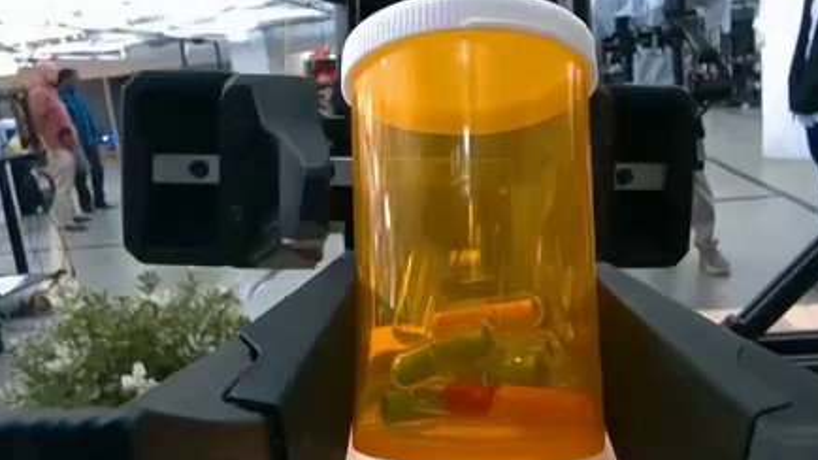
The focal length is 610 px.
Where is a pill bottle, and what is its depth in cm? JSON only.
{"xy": [468, 63], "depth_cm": 9.1}
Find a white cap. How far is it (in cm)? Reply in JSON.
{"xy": [464, 10], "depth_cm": 9.2}
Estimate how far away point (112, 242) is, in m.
4.060
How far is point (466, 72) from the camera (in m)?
0.091
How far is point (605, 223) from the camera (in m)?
0.200
